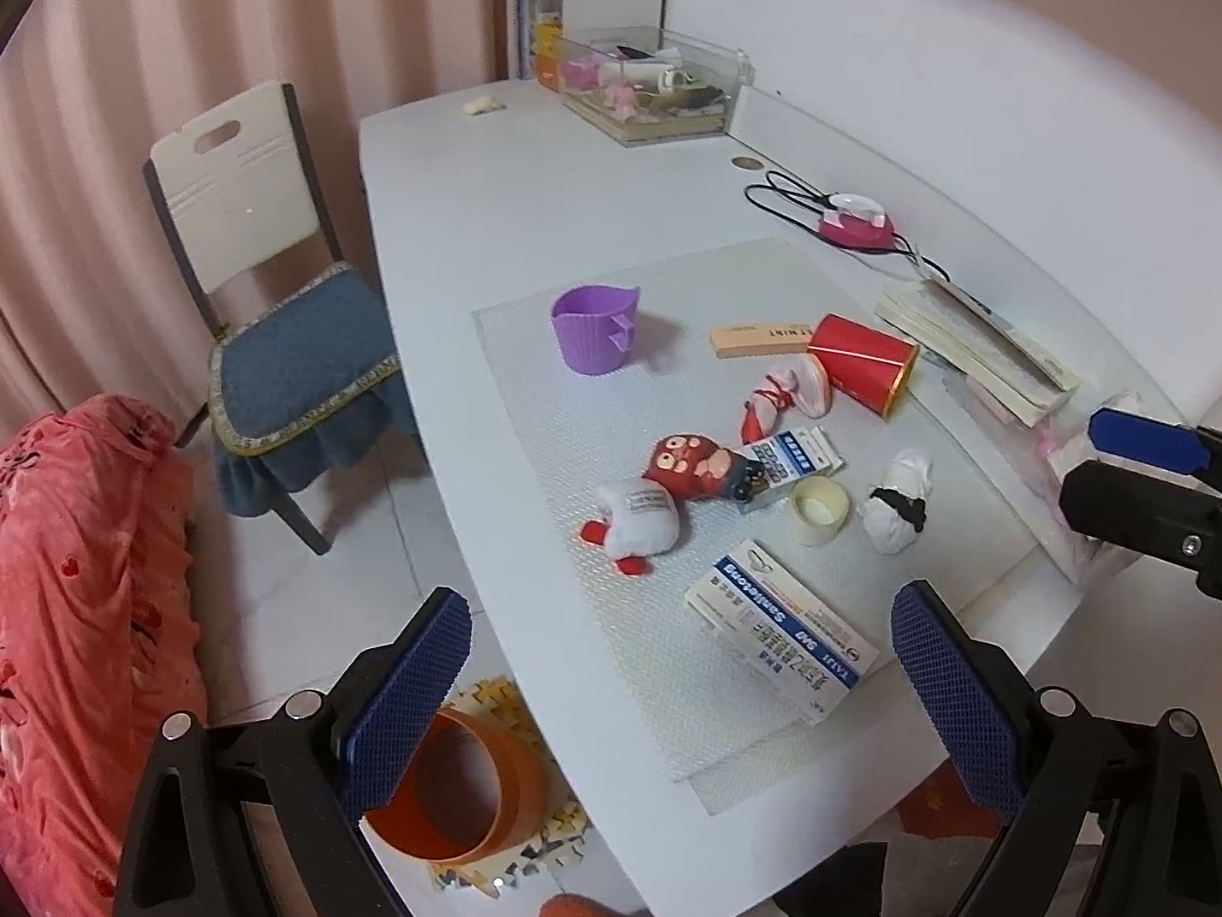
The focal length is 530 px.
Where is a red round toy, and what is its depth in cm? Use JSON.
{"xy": [691, 465], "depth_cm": 31.9}
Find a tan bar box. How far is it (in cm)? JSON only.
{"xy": [760, 338], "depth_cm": 42.9}
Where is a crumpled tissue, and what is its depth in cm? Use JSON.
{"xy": [897, 499], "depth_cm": 31.6}
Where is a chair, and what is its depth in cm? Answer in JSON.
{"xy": [305, 348], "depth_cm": 80.2}
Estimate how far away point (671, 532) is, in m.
0.313
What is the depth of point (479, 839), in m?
0.635
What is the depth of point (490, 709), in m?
0.813
